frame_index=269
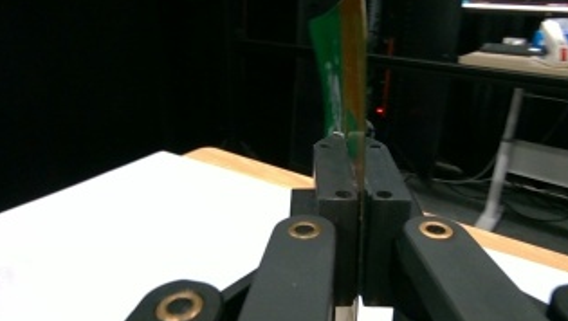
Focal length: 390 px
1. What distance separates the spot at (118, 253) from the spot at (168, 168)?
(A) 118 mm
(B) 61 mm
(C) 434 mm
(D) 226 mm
D
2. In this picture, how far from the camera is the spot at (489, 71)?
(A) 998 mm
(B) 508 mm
A
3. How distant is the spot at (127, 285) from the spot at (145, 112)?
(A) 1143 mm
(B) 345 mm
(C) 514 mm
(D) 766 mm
A
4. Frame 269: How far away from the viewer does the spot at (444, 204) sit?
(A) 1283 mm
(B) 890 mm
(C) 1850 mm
C
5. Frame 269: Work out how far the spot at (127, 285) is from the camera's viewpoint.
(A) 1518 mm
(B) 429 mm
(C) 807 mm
B
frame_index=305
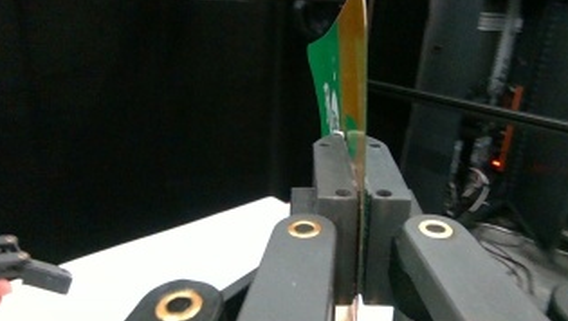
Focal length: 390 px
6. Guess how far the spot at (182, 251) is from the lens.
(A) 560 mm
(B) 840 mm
A
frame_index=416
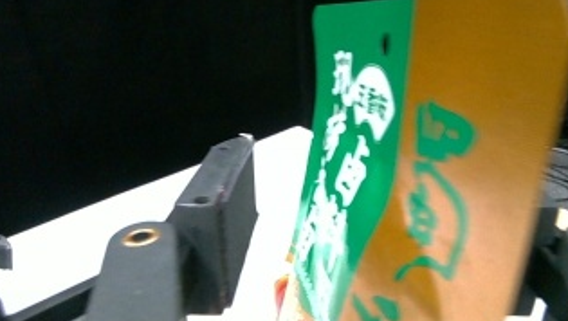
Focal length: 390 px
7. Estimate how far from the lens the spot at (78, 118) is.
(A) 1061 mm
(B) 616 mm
A
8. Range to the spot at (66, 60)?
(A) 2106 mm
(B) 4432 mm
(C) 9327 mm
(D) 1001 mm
D
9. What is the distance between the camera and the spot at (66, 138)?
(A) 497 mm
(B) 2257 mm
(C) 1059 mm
C
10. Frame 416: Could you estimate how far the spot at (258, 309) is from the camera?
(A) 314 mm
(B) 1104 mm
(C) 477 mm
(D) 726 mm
A
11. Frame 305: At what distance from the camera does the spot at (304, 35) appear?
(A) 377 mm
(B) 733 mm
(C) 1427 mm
C
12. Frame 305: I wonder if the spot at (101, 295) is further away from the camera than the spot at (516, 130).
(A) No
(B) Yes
A
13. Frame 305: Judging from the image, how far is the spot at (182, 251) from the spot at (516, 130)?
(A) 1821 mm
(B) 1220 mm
A
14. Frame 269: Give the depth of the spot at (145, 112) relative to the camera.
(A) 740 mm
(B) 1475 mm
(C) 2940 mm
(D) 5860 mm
B
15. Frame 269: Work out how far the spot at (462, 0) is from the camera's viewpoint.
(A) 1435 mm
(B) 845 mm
A
